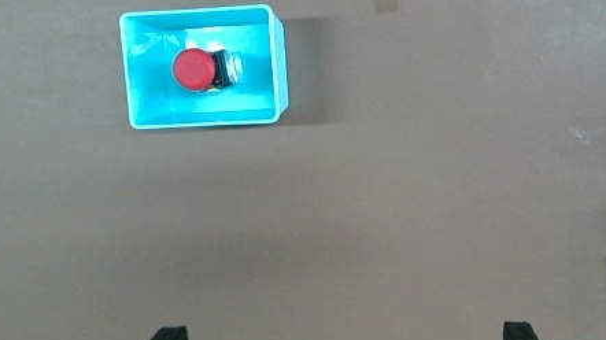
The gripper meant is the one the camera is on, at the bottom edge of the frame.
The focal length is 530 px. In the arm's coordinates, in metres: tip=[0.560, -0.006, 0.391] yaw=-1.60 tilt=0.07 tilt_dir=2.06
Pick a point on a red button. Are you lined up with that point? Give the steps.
Red button: at (194, 65)
Going straight down, the gripper lands at: (396, 148)
Offset right in the picture ≈ -0.180 m
Offset up in the picture ≈ 0.091 m
Picture right, in the arm's axes = (cos(yaw), sin(yaw)) = (cos(-1.60), sin(-1.60)) = (-0.029, -1.000)
Picture up, in the arm's axes = (-sin(yaw), cos(yaw)) = (1.000, -0.029)
Move = offset right × picture right + offset up × picture up = -0.180 × (-0.029, -1.000) + 0.091 × (1.000, -0.029) = (0.096, 0.177) m
Goal = tip + move = (0.560, -0.006) + (0.096, 0.177) = (0.656, 0.171) m
Distance to move = √(0.096² + 0.177²) = 0.201 m
Lined up (within 0.02 m)? 0.201 ≥ 0.02, so no
